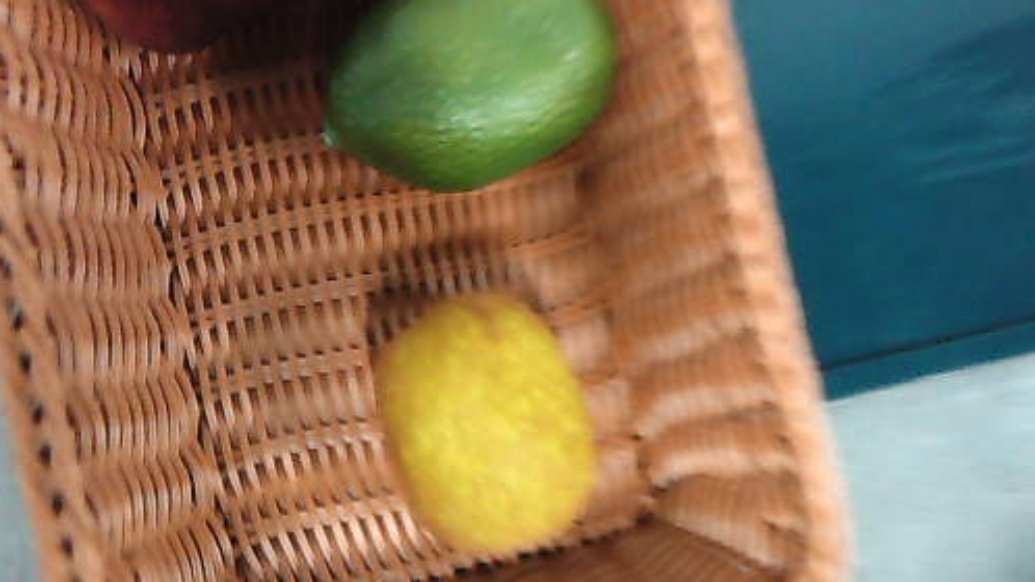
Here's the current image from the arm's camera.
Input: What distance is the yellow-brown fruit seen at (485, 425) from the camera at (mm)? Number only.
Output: 239
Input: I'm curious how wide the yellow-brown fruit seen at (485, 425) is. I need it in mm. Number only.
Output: 56
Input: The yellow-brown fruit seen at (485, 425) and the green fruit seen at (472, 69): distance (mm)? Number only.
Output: 91
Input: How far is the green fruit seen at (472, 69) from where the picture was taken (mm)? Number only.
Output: 241
